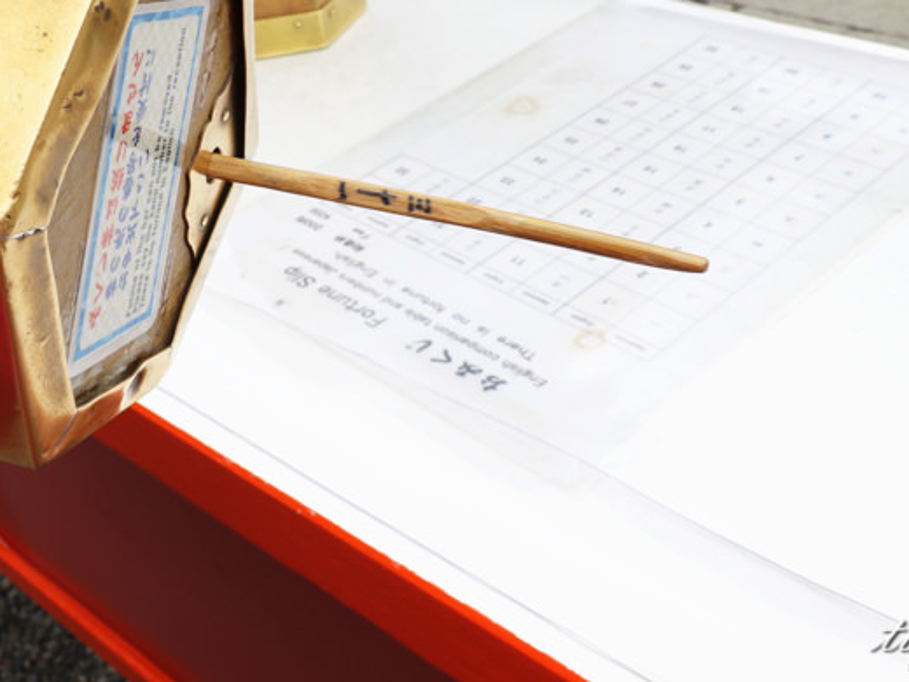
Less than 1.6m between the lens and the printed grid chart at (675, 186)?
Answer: yes
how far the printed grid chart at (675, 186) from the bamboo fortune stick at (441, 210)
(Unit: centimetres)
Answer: Just about 20.2cm.
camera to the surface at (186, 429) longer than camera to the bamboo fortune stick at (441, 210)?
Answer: yes
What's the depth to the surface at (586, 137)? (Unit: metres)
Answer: About 0.686m.
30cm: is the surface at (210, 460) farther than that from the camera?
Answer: yes
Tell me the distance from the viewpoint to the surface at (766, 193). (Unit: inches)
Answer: The surface at (766, 193) sits about 24.7in away.
